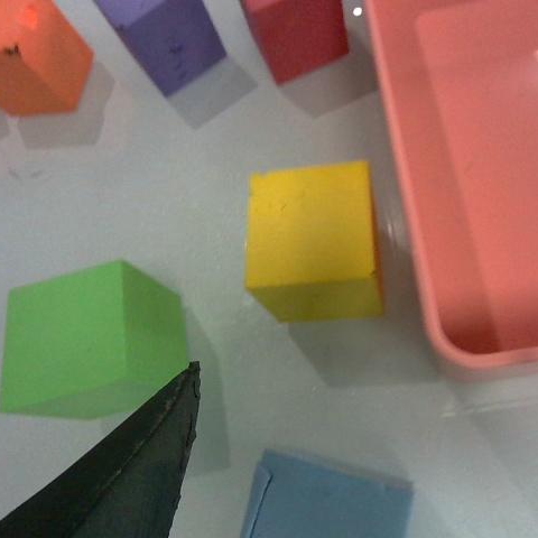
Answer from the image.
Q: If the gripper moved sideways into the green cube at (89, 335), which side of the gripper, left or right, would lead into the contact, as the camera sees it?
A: left
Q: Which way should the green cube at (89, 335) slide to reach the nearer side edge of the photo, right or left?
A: left
